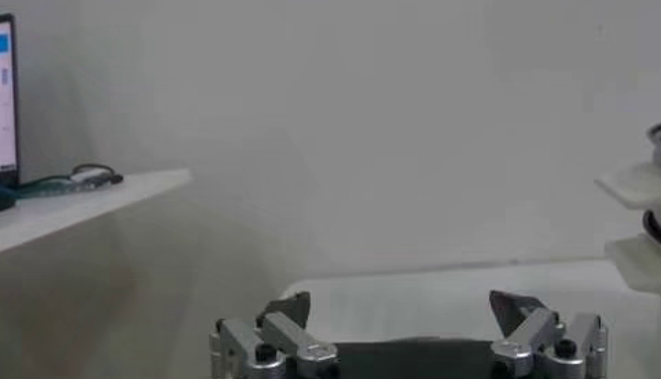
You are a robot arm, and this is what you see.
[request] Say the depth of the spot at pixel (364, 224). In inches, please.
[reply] Roughly 27.7 in from the viewpoint.
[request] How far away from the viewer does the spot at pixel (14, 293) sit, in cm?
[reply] It's roughly 90.3 cm from the lens.
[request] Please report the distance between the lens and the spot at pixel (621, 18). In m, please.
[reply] Roughly 0.549 m.
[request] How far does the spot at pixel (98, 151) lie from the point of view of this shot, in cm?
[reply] Approximately 79.4 cm.
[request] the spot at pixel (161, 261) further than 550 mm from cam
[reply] Yes
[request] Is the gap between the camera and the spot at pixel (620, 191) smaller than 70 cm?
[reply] Yes
